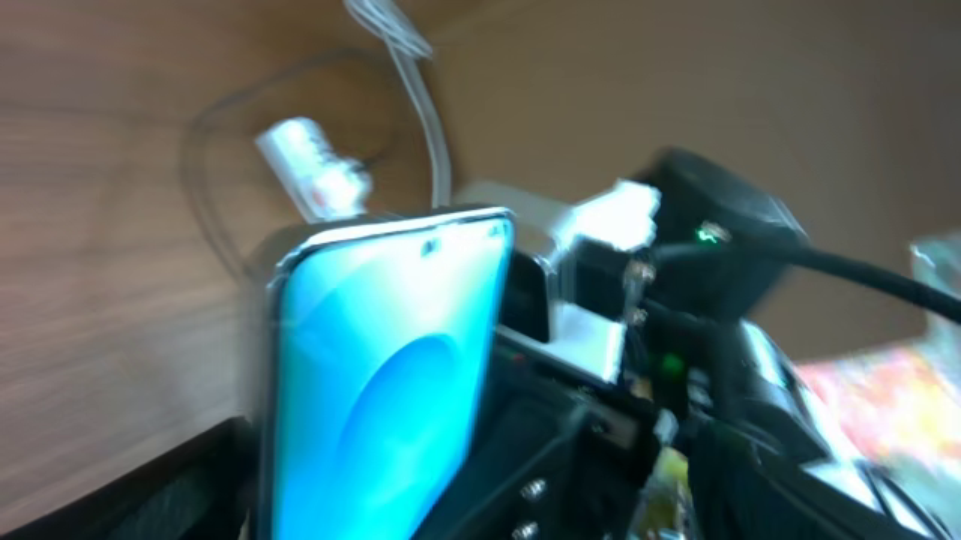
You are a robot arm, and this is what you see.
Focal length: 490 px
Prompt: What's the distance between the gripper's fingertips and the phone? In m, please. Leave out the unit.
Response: 0.037

